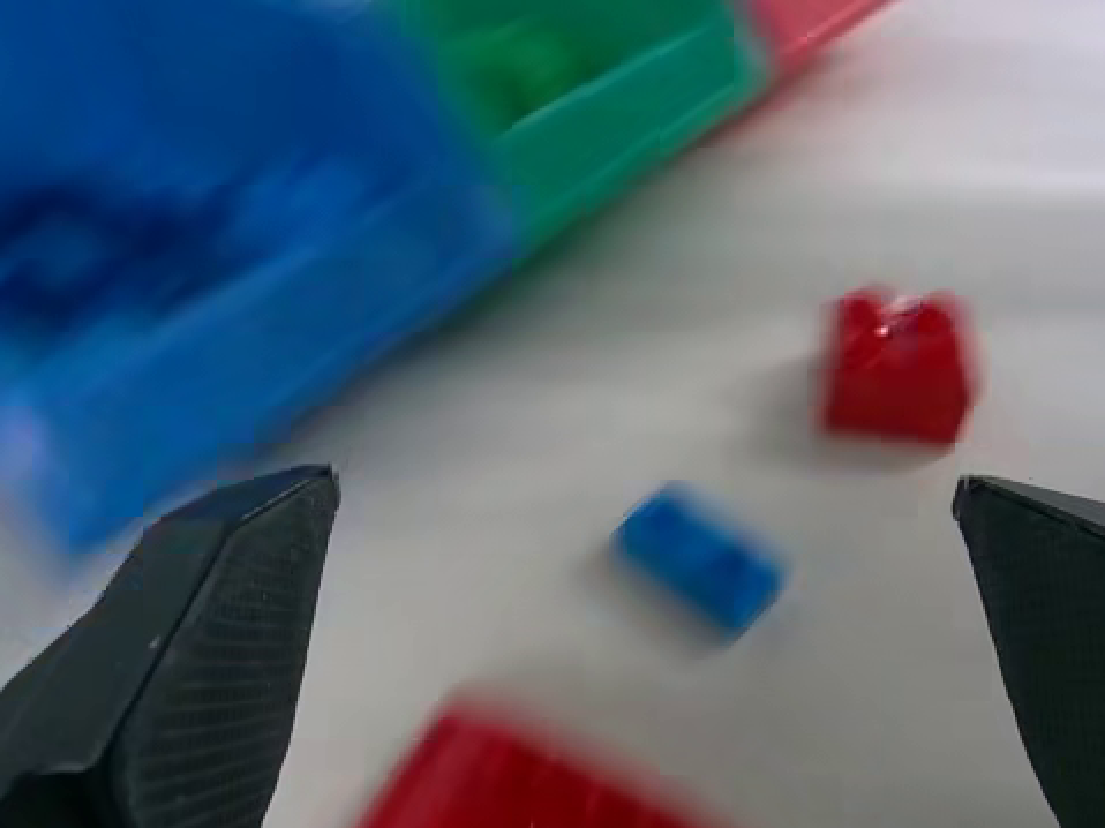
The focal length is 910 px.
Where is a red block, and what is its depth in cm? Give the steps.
Position in the image: (900, 384)
Edges: (828, 356), (972, 373)
Size in pixels = √((972 − 828)² + (373 − 356)²) = 145 px
Physical size ≈ 3.3 cm
Depth = focal length × physical size / size in pixels = 910 × 3.3 / 145 = 20.7 cm
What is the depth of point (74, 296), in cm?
23.9
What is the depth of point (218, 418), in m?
0.181
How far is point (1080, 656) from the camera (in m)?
0.078
